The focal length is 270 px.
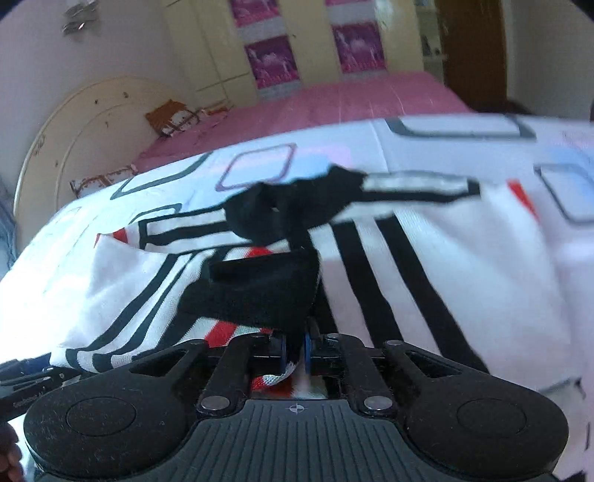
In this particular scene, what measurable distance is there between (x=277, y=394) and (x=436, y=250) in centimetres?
14.5

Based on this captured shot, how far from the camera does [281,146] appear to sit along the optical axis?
39.6 centimetres

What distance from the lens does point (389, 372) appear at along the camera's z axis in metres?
0.073

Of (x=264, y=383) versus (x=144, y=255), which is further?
(x=144, y=255)

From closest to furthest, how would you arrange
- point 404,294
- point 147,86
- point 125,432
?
point 125,432 < point 404,294 < point 147,86

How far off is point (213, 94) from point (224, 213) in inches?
91.18

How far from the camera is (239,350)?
0.266ft

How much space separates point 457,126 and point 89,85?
173.7 cm

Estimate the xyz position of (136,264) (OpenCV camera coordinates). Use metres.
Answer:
(-0.173, 0.014, 0.270)

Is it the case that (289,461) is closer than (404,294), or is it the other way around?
(289,461)

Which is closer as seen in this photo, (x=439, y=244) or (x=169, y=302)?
(x=439, y=244)

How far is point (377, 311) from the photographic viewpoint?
0.523ft

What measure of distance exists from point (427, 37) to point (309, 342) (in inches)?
111.59

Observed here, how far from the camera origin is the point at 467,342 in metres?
0.125

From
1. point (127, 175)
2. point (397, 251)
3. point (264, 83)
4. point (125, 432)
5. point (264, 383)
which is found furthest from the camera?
point (264, 83)

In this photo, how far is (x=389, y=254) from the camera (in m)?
0.188

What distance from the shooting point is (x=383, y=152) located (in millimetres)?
308

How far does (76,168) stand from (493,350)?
1.562 metres

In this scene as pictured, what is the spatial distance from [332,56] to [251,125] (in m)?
1.145

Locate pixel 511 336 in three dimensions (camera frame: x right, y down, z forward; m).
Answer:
(0.131, 0.050, 0.114)

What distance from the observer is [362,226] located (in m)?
0.215

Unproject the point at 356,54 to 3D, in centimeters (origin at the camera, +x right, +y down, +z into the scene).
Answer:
(53.7, -160.0, 172.3)

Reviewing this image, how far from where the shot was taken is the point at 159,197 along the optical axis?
1.295 ft
